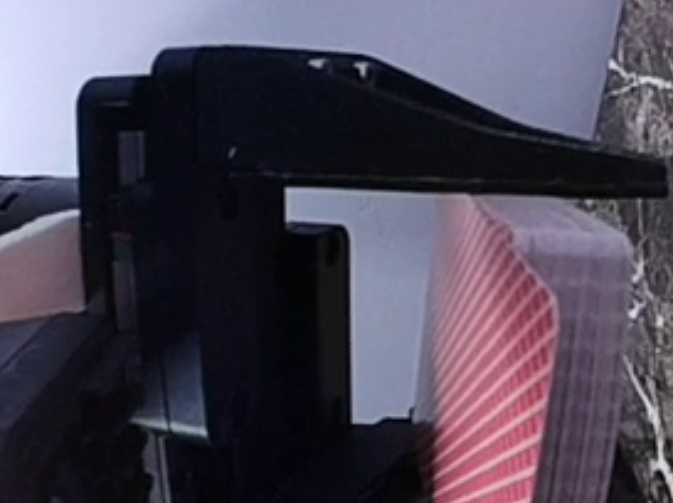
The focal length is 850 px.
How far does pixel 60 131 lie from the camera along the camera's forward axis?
611 millimetres

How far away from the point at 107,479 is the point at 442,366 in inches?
2.84

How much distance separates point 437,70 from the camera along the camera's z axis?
23.09 inches

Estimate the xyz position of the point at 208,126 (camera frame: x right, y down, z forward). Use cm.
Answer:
(-2.1, -2.0, 13.8)

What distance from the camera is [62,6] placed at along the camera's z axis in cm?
56.6

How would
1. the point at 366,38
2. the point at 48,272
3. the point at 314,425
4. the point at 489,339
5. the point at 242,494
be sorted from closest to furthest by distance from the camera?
the point at 489,339
the point at 48,272
the point at 242,494
the point at 314,425
the point at 366,38

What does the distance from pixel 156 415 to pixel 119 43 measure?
480 millimetres

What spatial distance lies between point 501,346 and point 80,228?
0.082 metres

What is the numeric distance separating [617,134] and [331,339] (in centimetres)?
39.2

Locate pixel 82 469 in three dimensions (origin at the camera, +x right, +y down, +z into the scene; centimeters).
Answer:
(-3.3, 2.7, 10.2)

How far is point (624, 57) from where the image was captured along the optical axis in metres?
0.517

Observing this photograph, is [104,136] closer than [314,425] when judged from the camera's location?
Yes

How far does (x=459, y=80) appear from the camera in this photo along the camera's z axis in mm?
590

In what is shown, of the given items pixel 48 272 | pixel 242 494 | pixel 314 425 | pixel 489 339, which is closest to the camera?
pixel 489 339

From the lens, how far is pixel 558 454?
10.1 centimetres

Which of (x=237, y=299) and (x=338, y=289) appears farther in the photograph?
(x=338, y=289)

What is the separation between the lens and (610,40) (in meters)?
0.572

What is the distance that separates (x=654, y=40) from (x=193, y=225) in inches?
16.21

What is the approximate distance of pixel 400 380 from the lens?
0.710 metres

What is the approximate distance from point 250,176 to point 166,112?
0.019 meters

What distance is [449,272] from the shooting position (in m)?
0.156

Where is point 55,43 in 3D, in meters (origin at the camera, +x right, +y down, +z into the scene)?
(-0.206, -0.149, 0.579)

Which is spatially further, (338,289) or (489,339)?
(338,289)
